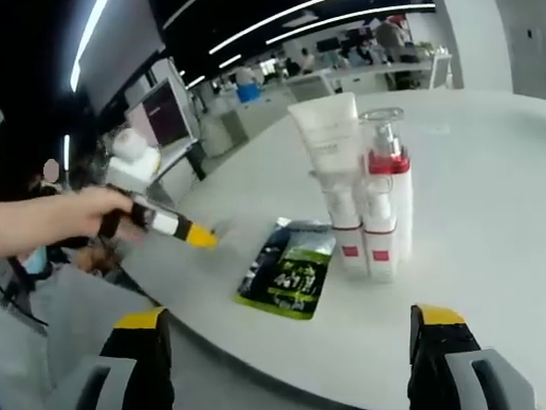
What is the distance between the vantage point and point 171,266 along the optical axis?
40.4 centimetres

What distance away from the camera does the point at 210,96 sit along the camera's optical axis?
422.0cm

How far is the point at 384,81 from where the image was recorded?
2.112m

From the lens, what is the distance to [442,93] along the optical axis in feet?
2.224

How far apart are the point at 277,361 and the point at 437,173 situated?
1.247 ft

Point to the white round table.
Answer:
(504,223)

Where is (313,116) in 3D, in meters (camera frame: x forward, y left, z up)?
(0.186, -0.035, 0.079)

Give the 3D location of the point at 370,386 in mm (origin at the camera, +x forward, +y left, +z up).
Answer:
(132, -81, -156)

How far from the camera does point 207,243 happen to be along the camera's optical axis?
0.296 meters

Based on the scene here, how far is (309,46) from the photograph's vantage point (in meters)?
3.459

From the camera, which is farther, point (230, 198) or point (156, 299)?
point (230, 198)

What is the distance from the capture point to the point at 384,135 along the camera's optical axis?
16.0cm

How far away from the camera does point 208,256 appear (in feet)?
1.251

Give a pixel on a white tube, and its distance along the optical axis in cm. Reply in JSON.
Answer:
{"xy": [326, 132], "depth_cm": 18.9}

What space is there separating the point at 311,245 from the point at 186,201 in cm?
47.6

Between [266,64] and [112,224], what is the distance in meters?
4.608

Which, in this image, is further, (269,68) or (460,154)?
(269,68)

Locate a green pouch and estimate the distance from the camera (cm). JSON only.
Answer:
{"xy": [292, 270], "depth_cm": 27.9}

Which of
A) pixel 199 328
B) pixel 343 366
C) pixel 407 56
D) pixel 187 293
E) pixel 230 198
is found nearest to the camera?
pixel 343 366

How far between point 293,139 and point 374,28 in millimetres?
3683
